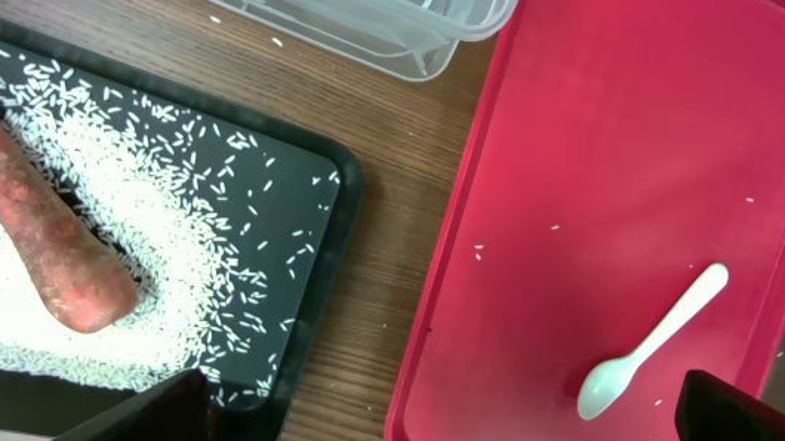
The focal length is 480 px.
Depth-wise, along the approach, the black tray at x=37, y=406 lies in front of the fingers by 0.113 m.
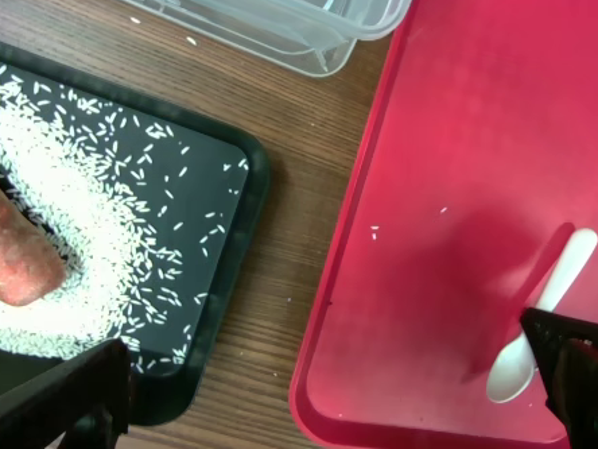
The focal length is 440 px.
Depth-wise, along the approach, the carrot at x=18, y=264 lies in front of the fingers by 0.122 m.
